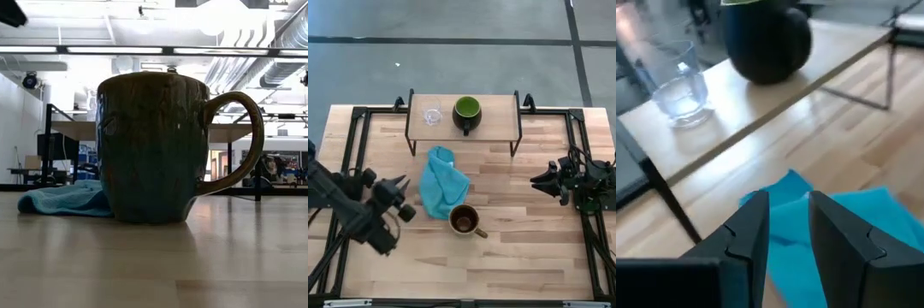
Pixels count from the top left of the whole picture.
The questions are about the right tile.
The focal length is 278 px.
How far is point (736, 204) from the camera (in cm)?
44.6
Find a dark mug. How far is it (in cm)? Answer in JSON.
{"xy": [767, 43], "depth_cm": 33.1}
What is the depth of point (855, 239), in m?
0.067
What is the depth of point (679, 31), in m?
3.653
